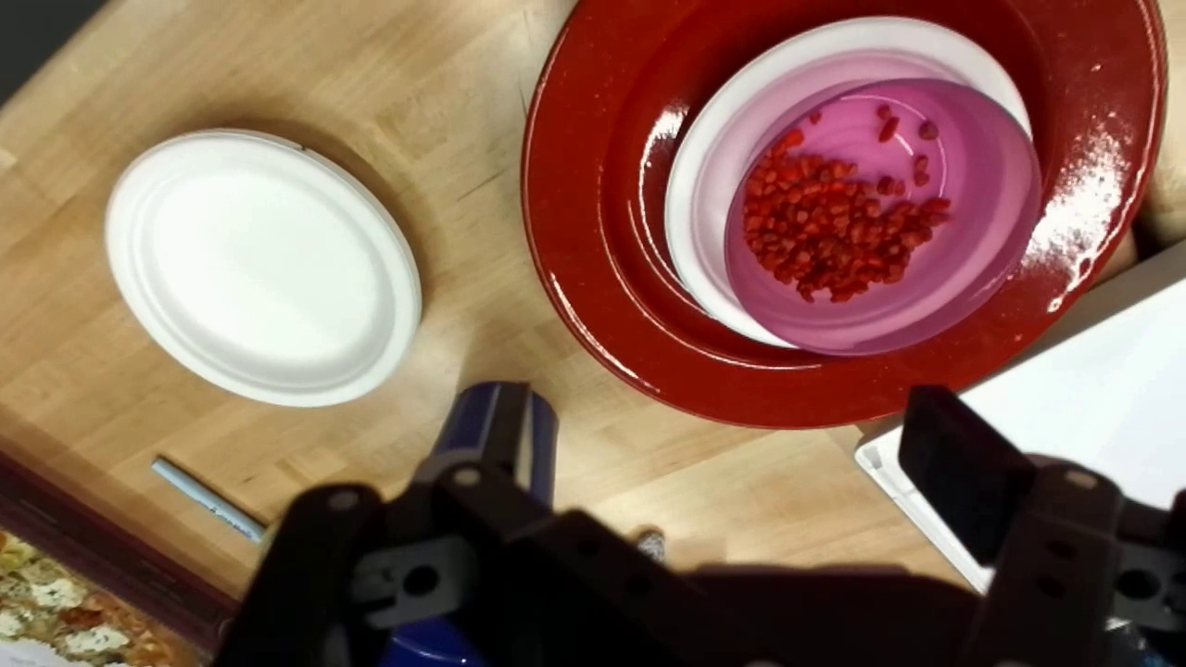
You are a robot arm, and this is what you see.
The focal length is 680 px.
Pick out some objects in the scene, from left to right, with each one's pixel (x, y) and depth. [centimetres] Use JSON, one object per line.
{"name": "gray marker", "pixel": [182, 481], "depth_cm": 44.5}
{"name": "white oval plate", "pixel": [256, 261], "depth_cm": 34.4}
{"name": "red plate", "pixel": [617, 91], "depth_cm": 27.9}
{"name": "white oval plate", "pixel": [712, 158], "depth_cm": 28.8}
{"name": "pink plastic bowl", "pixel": [952, 142], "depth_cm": 28.6}
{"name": "white box", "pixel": [1103, 391], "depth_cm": 35.1}

